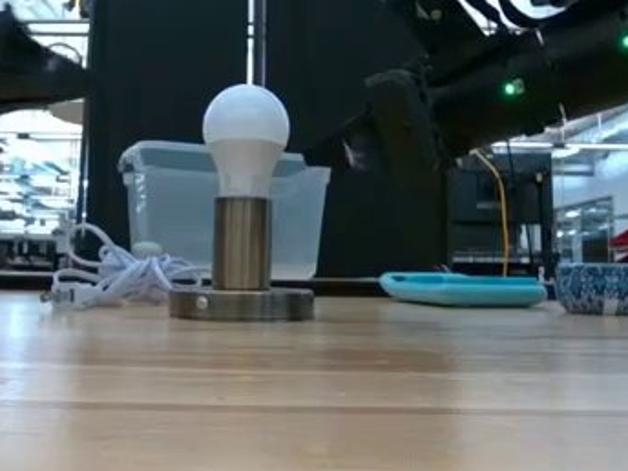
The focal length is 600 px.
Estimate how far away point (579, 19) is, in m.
0.309
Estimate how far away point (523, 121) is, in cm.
32.5
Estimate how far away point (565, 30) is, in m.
0.310
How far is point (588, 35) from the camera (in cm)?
30.2
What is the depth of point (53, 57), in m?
0.405
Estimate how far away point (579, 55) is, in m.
0.304
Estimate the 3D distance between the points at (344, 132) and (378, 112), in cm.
9.1
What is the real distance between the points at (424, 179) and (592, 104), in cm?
10.8
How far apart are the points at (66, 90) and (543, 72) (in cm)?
29.8
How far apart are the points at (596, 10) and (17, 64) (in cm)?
34.5
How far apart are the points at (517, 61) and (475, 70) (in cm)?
2.2
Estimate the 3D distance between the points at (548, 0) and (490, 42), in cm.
5.5
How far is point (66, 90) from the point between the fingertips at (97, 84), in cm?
2.4
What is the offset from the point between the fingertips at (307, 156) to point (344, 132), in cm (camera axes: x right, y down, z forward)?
2.1, -1.2, -2.9
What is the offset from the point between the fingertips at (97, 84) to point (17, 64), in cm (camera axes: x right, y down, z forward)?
-4.5, -0.7, -3.1
